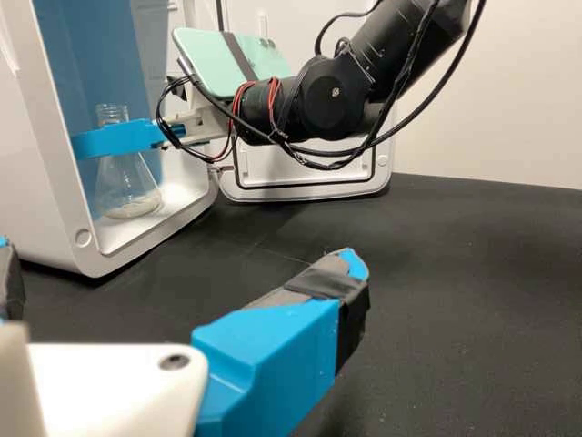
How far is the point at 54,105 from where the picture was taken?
37.2 centimetres

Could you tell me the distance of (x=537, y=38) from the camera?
0.586 metres

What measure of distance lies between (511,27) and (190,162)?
50.8 centimetres

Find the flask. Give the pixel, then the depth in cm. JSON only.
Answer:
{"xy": [123, 177], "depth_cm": 54.6}

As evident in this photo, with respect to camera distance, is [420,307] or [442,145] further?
[442,145]

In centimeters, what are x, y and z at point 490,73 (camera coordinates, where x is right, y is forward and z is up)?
(30.5, 62.3, 22.2)

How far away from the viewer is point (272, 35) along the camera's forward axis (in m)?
0.555

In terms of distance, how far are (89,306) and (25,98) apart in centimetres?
19.9

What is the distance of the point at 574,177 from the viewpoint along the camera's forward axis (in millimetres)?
635

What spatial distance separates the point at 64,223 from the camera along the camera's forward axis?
0.399m

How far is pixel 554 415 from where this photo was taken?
269mm

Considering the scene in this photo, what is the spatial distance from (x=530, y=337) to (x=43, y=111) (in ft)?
1.500

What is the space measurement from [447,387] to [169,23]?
52.9 cm

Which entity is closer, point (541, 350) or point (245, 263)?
point (541, 350)

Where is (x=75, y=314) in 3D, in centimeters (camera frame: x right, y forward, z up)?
(-20.6, 39.7, -9.1)

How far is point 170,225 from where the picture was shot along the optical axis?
1.783 feet

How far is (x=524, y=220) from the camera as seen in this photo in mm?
539

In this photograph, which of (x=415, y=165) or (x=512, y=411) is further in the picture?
(x=415, y=165)
